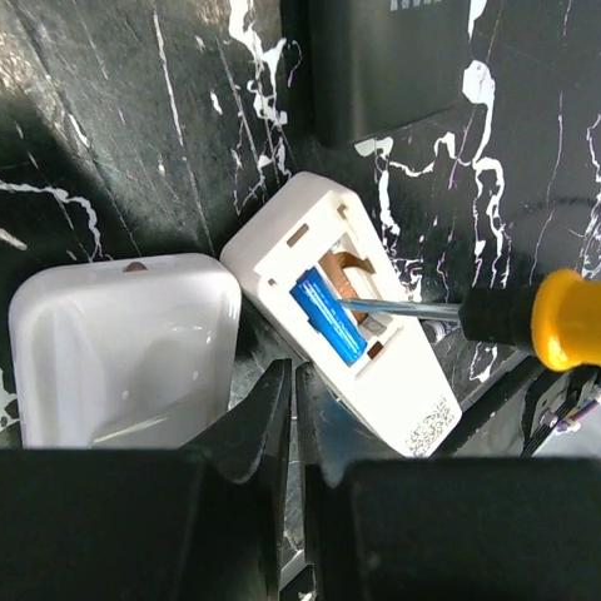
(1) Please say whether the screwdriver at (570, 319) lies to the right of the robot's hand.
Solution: yes
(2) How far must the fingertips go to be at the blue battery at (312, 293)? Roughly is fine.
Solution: approx. 3 cm
